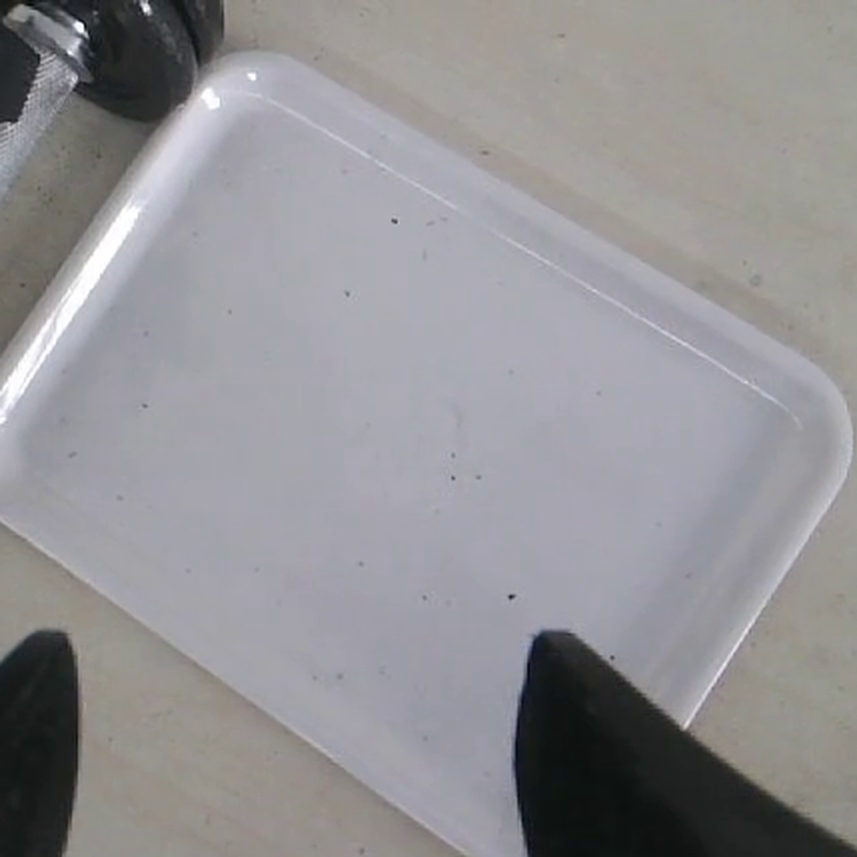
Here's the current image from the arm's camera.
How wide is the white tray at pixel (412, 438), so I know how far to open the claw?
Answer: About 27 cm.
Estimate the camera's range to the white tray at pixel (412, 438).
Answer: About 35 cm.
